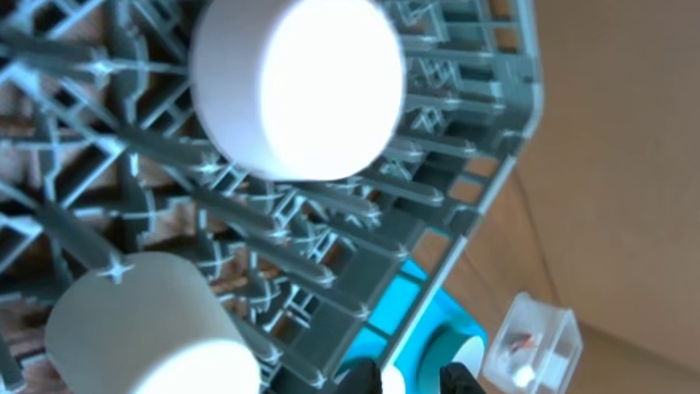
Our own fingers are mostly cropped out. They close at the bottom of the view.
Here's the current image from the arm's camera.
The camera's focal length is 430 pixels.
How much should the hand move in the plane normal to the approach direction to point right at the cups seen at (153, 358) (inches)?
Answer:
Shift 4.0 inches to the left and 1.9 inches down.
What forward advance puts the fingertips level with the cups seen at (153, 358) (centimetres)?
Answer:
Roughly 5.8 centimetres.
